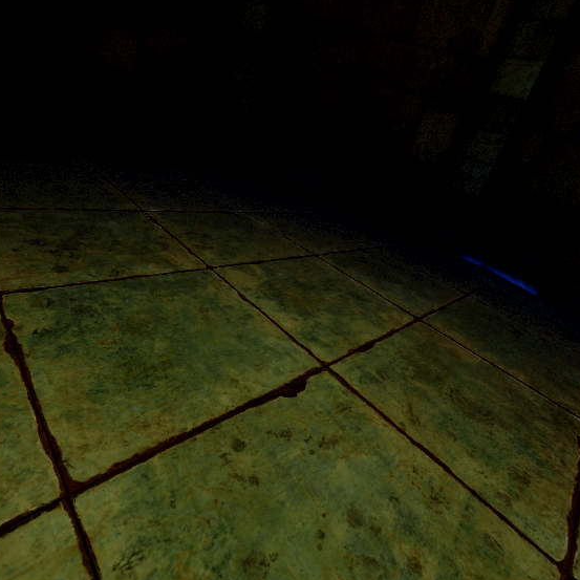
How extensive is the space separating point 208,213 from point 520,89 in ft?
12.1

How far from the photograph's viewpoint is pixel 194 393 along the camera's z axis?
1.38m

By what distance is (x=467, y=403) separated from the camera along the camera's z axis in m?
1.76

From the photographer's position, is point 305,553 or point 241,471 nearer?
point 305,553

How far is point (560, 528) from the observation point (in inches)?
49.0

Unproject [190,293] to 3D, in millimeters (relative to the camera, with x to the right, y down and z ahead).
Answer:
(-589, 18, 2031)

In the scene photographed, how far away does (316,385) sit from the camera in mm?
1599

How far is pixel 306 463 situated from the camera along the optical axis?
1.23 metres

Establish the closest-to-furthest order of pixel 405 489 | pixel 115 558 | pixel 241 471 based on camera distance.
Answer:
1. pixel 115 558
2. pixel 241 471
3. pixel 405 489

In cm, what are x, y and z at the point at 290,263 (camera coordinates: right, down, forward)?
(1, -22, 282)

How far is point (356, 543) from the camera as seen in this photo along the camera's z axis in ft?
3.39

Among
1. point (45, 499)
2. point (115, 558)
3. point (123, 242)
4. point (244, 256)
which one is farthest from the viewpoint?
point (244, 256)

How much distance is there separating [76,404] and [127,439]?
0.79ft

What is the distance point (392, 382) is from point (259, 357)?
28.2 inches

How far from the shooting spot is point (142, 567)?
2.85ft

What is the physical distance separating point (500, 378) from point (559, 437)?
0.43 m

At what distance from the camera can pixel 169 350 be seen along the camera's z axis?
1.56m

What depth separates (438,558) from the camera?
1.05 m

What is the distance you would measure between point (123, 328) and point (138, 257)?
78 centimetres

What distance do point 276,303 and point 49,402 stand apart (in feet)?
4.14

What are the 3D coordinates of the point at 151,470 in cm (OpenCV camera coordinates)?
(-43, 56, 108)

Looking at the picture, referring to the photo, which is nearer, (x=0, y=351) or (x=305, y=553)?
(x=305, y=553)

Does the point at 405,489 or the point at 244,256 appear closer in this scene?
the point at 405,489
